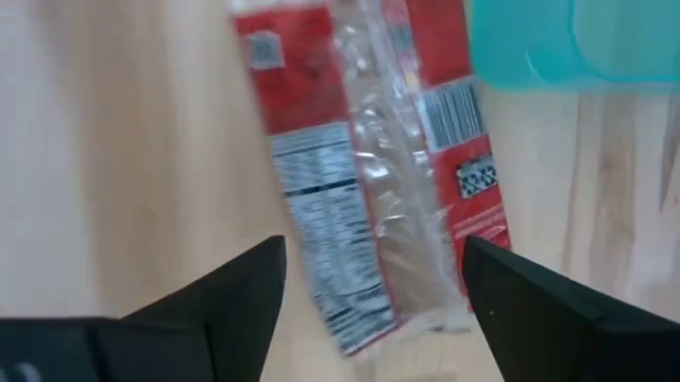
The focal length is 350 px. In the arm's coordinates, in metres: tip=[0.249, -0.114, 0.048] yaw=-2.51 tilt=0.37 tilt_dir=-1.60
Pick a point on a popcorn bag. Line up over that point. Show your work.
Popcorn bag: at (336, 174)
Spot straight below the gripper: (353, 234)
Error right in the image ≈ -0.006 m
Error up in the image ≈ 0.023 m
Image right, in the arm's axes = (cos(yaw), sin(yaw)) = (cos(-2.51), sin(-2.51)) = (-0.807, -0.590)
Image up, in the arm's axes = (-sin(yaw), cos(yaw)) = (0.590, -0.807)
Move = error right × image right + error up × image up = -0.006 × (-0.807, -0.590) + 0.023 × (0.590, -0.807) = (0.018, -0.015) m
Goal = tip + move = (0.249, -0.114) + (0.018, -0.015) = (0.267, -0.129) m
Length of the move = √(0.018² + (-0.015)²) = 0.023 m
Lined up before the move (within 0.02 m)? 0.023 ≥ 0.02, so no
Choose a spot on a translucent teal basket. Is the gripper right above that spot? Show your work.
Translucent teal basket: at (629, 58)
Spot straight below the gripper: (353, 234)
Error right in the image ≈ 0.167 m
Error up in the image ≈ 0.087 m
Image right, in the arm's axes = (cos(yaw), sin(yaw)) = (cos(-2.51), sin(-2.51)) = (-0.807, -0.590)
Image up, in the arm's axes = (-sin(yaw), cos(yaw)) = (0.590, -0.807)
Move = error right × image right + error up × image up = 0.167 × (-0.807, -0.590) + 0.087 × (0.590, -0.807) = (-0.083, -0.169) m
Goal = tip + move = (0.249, -0.114) + (-0.083, -0.169) = (0.166, -0.283) m
Length of the move = √((-0.083)² + (-0.169)²) = 0.188 m
Lined up (within 0.02 m)? 0.188 ≥ 0.02, so no
